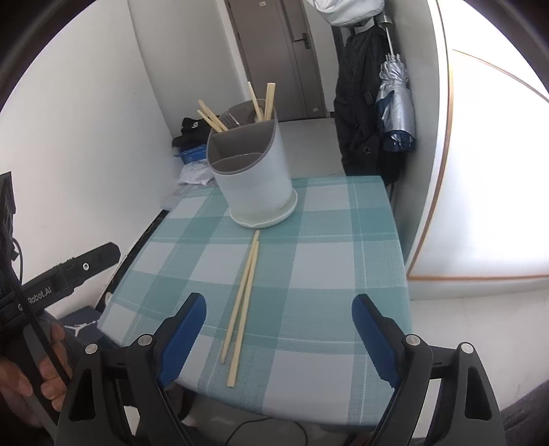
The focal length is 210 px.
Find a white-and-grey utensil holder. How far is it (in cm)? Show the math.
Pixel: (255, 178)
Opposite edges: (213, 174), (285, 157)
Span in the image = √((285 - 213)² + (174 - 157)²) = 74 px
Physical span ≈ 10.1 cm
Distance from the camera = focal length × physical span / span in the image = 210 × 10.1 / 74 = 28.7 cm
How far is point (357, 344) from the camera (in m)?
0.172
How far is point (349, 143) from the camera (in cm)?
47.3
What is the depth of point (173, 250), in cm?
33.3
